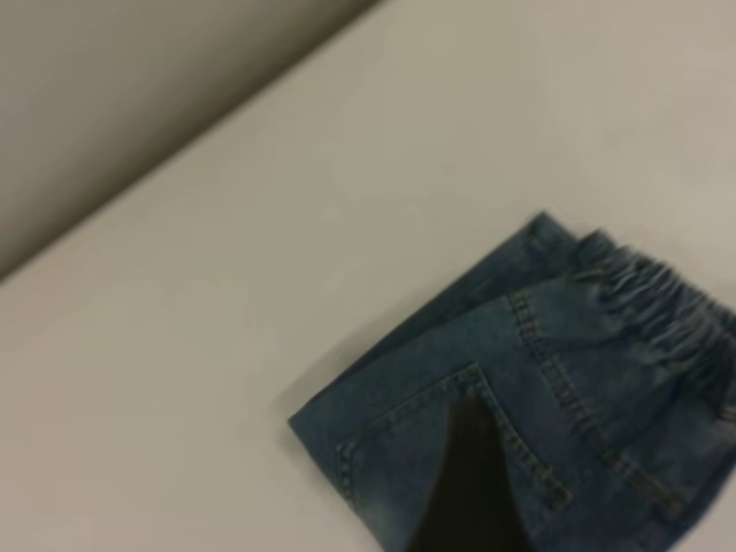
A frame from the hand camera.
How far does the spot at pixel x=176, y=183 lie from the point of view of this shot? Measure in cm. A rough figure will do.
Estimated at 48 cm.
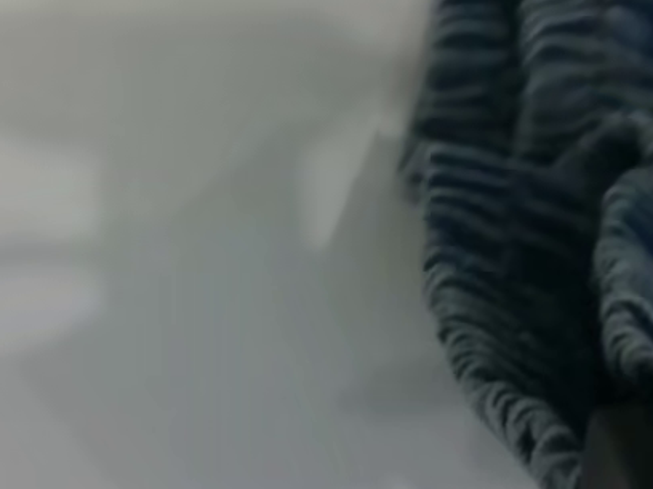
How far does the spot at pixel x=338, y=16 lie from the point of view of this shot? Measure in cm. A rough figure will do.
Estimated at 34 cm.
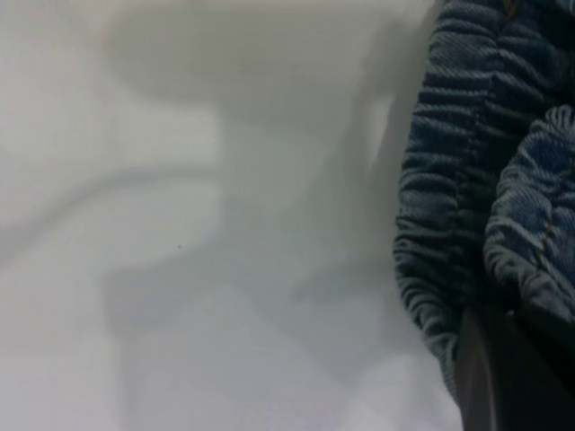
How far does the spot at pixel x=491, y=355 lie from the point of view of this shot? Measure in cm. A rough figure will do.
Estimated at 10 cm.
